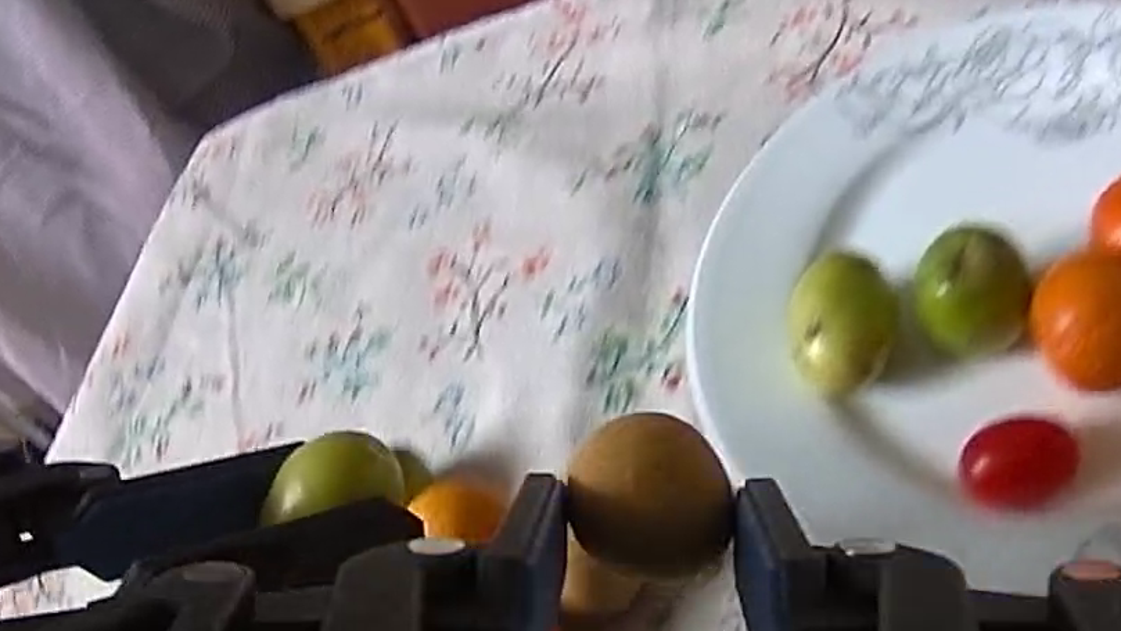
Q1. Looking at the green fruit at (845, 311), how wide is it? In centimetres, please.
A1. 2.7cm

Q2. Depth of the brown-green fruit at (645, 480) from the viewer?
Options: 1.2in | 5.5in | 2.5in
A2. 5.5in

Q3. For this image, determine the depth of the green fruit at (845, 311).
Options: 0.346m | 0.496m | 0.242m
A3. 0.242m

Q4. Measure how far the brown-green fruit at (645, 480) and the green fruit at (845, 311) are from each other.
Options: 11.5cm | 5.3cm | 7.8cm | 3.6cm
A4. 11.5cm

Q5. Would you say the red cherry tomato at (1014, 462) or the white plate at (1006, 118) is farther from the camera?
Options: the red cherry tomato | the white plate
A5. the white plate

